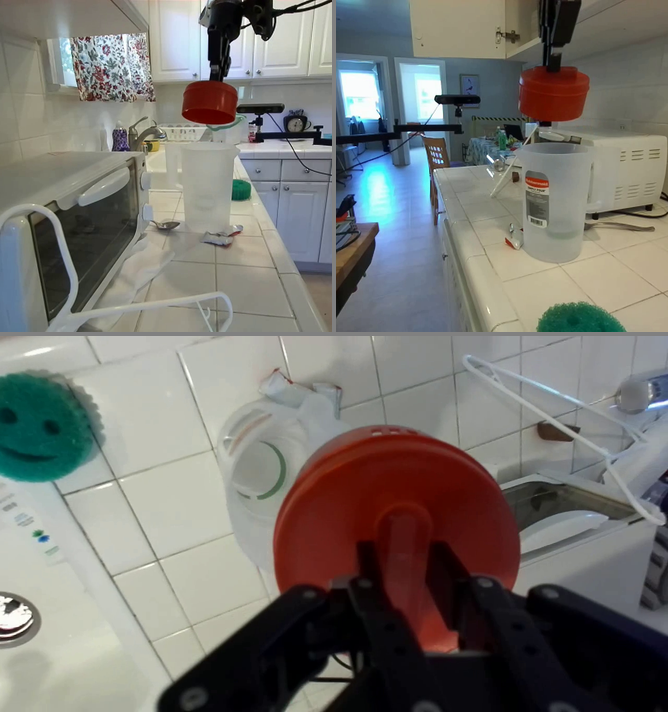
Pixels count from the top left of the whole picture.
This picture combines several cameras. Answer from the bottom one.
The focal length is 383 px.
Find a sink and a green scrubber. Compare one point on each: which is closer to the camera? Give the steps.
Sink: pixel (79, 629), depth ≈ 67.8 cm
Green scrubber: pixel (41, 427), depth ≈ 35.7 cm
Compare the depths: 35.7 < 67.8
Answer: green scrubber
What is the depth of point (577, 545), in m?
0.421
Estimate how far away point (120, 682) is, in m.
0.729
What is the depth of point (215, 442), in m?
0.450
